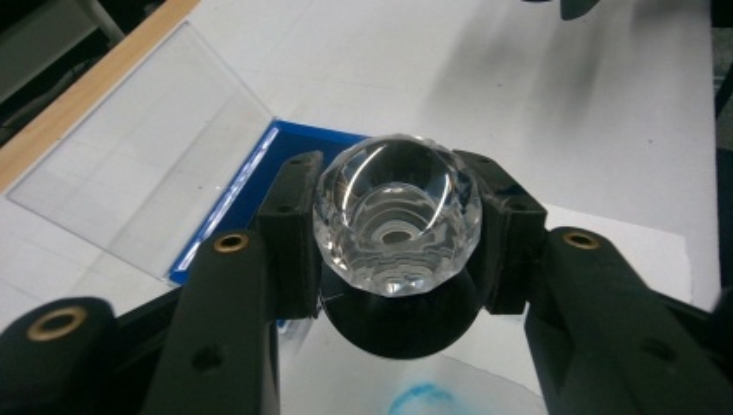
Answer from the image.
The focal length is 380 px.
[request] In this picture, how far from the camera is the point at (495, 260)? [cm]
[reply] roughly 9 cm
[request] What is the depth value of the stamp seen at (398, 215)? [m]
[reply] roughly 0.10 m
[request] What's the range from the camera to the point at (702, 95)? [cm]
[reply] roughly 24 cm
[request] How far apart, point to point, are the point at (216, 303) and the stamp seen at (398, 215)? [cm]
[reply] roughly 5 cm
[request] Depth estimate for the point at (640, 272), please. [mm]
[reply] roughly 188 mm
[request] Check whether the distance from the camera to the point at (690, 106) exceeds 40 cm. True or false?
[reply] false
